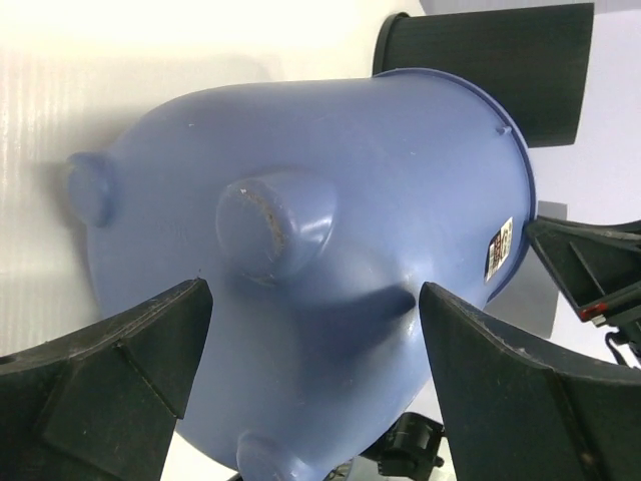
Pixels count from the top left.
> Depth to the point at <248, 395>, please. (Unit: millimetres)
It's about 157 millimetres away.
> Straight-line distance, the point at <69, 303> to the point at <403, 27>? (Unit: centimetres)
It comes to 56.6 centimetres.
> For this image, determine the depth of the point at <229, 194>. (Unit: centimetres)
I'd estimate 13.3 centimetres.
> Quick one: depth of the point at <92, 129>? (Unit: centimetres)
Roughly 23.7 centimetres from the viewpoint.
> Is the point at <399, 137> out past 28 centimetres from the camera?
no
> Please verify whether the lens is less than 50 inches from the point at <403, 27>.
yes
